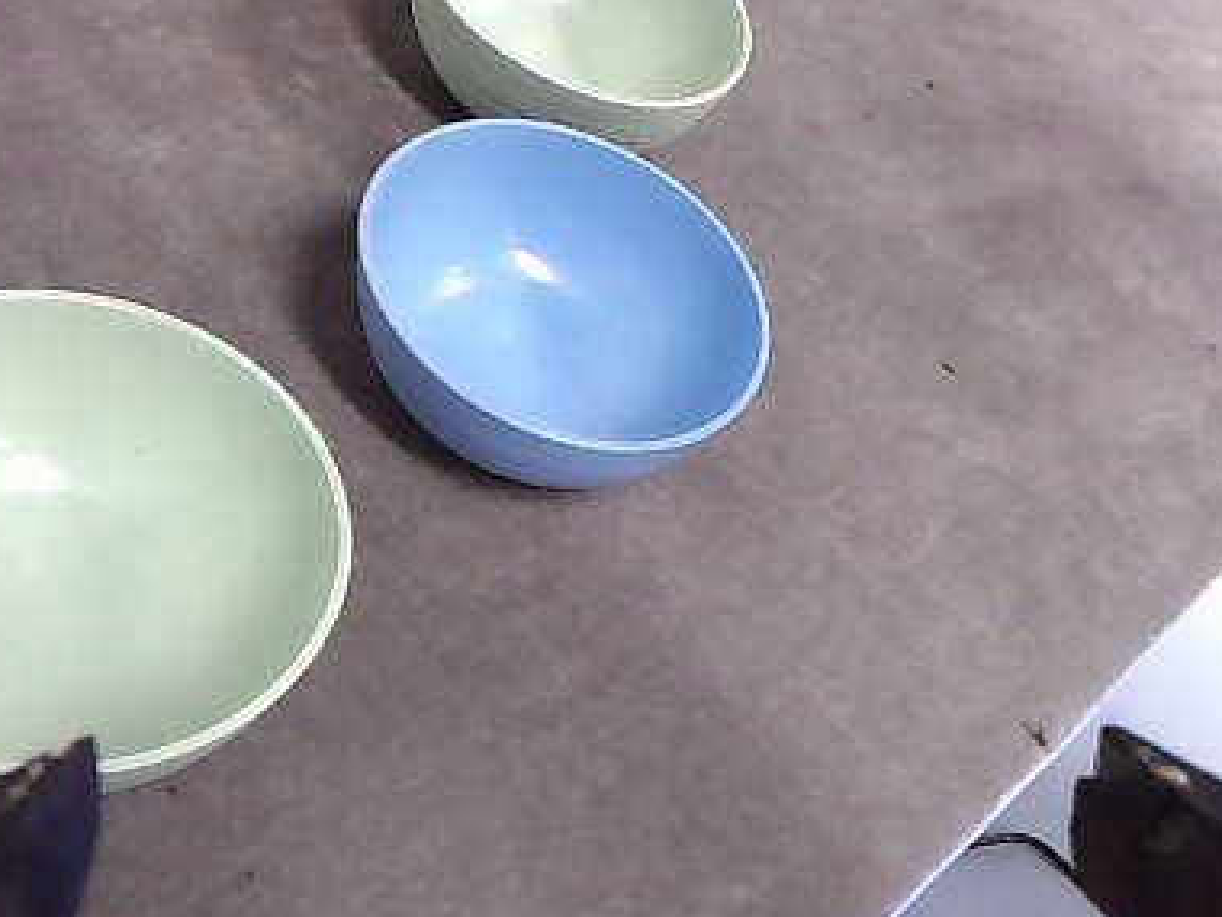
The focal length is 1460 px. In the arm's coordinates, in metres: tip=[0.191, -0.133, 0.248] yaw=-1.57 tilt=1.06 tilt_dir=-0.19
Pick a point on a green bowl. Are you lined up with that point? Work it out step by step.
Green bowl: pixel (40, 529)
Going straight down, the gripper lands: below the image
Offset right in the image ~ -0.080 m
Offset up in the image ~ 0.177 m
Image right, in the arm's axes = (cos(yaw), sin(yaw)) = (cos(-1.57), sin(-1.57)) = (0.001, -1.000)
Image up, in the arm's axes = (-sin(yaw), cos(yaw)) = (1.000, 0.001)
Move = offset right * image right + offset up * image up = -0.080 * (0.001, -1.000) + 0.177 * (1.000, 0.001) = (0.177, 0.080) m
New position = tip + move = (0.191, -0.133) + (0.177, 0.080) = (0.368, -0.053) m
Length of the move = sqrt(0.177**2 + 0.080**2) = 0.194 m
Lined up (within 0.02 m)? 0.194 >= 0.02, so no
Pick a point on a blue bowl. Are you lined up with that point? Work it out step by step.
Blue bowl: pixel (564, 297)
Going straight down, the gripper lands: below the image
Offset right in the image ~ 0.067 m
Offset up in the image ~ 0.318 m
Image right, in the arm's axes = (cos(yaw), sin(yaw)) = (cos(-1.57), sin(-1.57)) = (0.001, -1.000)
Image up, in the arm's axes = (-sin(yaw), cos(yaw)) = (1.000, 0.001)
Move = offset right * image right + offset up * image up = 0.067 * (0.001, -1.000) + 0.318 * (1.000, 0.001) = (0.318, -0.067) m
New position = tip + move = (0.191, -0.133) + (0.318, -0.067) = (0.509, -0.200) m
Length of the move = sqrt(0.318**2 + (-0.067)**2) = 0.325 m
Lined up (within 0.02 m)? 0.325 >= 0.02, so no
